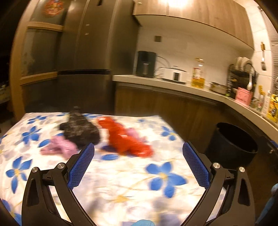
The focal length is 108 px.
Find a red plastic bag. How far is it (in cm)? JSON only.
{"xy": [125, 137], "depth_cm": 24.3}
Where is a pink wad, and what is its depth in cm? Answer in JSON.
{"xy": [61, 146], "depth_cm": 19.1}
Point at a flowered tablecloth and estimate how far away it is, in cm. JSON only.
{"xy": [121, 182], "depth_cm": 17.8}
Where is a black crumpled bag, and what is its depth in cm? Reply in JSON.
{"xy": [80, 130], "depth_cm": 23.3}
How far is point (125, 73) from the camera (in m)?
1.111
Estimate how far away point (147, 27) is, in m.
1.092
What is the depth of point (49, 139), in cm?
23.6
